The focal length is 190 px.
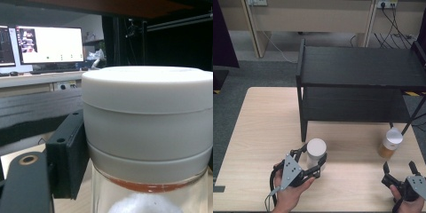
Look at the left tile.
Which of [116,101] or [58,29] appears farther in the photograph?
[58,29]

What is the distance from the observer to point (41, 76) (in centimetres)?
149.3

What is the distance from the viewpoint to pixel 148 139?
6.1 cm

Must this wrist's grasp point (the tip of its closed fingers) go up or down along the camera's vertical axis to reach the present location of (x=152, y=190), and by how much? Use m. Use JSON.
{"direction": "down", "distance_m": 0.022}

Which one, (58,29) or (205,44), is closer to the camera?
(205,44)

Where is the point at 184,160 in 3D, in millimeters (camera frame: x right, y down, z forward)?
(27, 19, 63)

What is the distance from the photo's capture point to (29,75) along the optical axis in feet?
5.164

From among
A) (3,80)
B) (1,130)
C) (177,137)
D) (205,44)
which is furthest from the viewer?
(3,80)

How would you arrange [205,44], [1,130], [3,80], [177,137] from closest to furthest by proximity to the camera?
[177,137]
[1,130]
[205,44]
[3,80]

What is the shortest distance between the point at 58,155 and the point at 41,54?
6.174 feet

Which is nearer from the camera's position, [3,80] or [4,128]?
[4,128]

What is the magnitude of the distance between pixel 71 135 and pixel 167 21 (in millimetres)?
1261

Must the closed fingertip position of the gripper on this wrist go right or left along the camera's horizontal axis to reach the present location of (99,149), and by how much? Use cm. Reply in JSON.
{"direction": "left", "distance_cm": 2.6}

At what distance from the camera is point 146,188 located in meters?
0.066

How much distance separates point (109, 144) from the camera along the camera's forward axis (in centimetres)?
6.8

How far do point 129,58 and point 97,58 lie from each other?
722mm

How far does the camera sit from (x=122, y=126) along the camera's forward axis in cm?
6.3

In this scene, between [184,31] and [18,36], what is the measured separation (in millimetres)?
1355

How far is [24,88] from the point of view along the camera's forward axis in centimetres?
143.1

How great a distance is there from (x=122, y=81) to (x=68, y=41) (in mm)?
1973

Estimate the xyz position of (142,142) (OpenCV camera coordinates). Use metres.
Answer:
(0.012, 0.012, 0.062)

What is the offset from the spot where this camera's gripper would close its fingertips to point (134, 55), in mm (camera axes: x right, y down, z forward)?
(202, -415, 1413)

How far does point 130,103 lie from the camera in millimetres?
60

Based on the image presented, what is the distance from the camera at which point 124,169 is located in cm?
6.7

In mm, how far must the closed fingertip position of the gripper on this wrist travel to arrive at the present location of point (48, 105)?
145

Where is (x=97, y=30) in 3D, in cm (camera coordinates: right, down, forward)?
(-21.7, -207.5, 533.0)

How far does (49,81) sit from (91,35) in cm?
436.3
